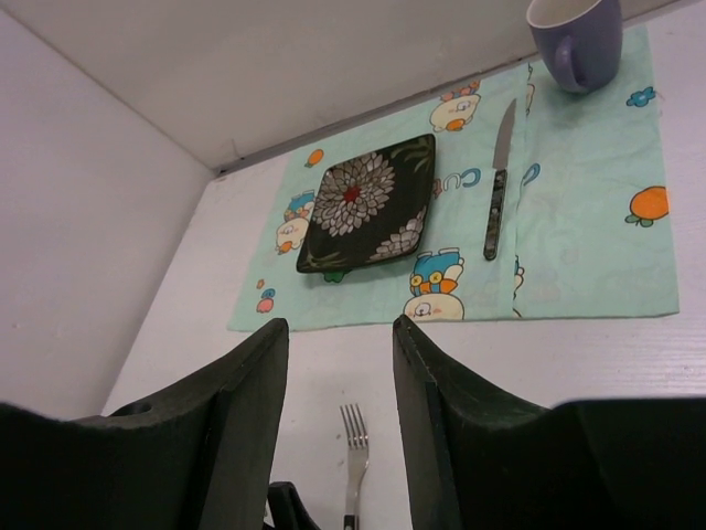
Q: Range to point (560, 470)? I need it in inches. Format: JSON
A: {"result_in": 1.3}
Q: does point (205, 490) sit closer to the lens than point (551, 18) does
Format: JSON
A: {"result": true}
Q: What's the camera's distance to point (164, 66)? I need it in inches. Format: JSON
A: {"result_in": 30.1}
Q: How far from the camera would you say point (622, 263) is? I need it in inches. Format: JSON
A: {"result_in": 14.5}
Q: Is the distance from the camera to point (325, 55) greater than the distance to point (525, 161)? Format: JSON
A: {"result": true}
